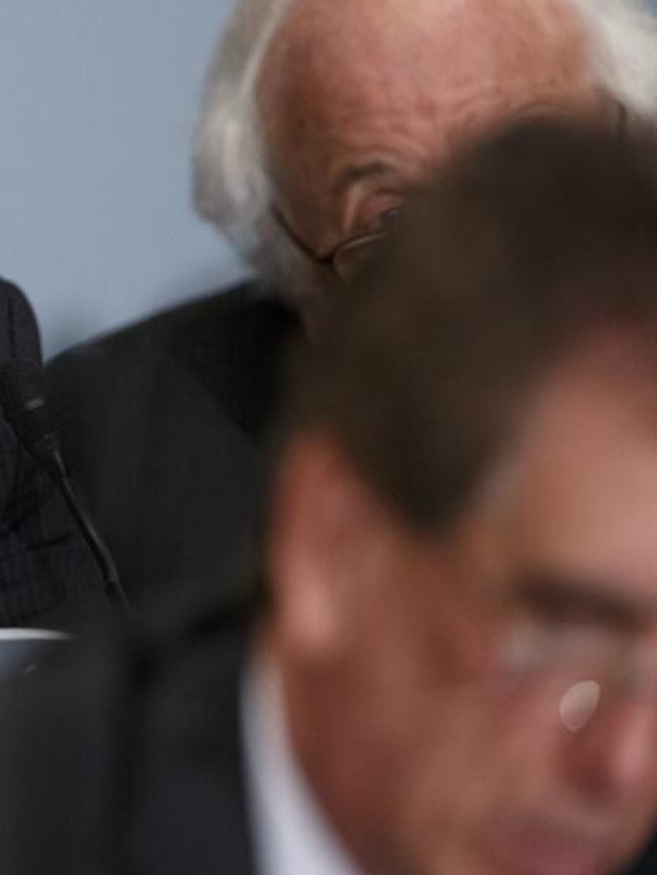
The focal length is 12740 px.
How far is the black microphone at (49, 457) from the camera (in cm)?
490.8
